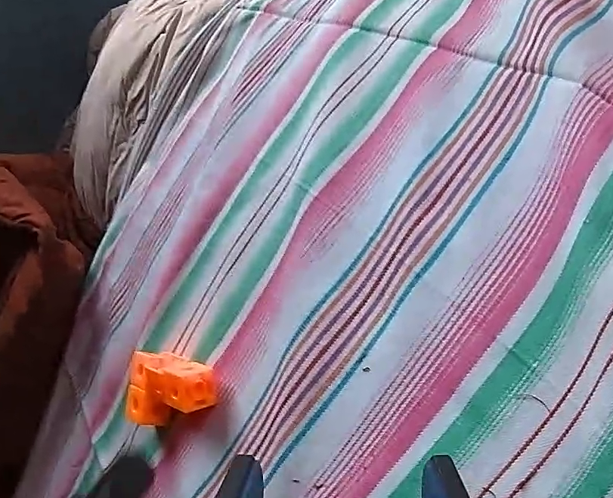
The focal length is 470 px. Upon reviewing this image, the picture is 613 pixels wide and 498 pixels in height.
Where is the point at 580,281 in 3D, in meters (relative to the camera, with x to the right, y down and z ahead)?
(0.088, 0.007, 0.132)

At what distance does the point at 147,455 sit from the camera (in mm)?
250

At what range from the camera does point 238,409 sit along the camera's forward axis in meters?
0.214

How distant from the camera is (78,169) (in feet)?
1.828

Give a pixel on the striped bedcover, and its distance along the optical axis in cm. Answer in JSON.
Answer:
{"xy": [503, 239], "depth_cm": 15.9}

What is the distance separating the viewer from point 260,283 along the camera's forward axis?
235mm

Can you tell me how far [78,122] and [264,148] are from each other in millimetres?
431

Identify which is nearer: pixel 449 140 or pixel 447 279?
pixel 447 279

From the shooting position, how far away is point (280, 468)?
185 mm

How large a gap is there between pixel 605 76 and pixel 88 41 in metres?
0.834

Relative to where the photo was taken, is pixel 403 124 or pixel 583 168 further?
pixel 403 124

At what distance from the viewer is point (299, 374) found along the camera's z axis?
0.645 feet

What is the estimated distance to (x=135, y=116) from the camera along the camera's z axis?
0.466 m

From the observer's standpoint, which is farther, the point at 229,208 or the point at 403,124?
the point at 229,208

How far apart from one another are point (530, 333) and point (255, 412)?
5.09 inches

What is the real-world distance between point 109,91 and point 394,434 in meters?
0.494

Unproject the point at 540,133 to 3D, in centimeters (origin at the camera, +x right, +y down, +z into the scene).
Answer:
(8.9, -4.9, 16.1)

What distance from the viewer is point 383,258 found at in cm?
19.0
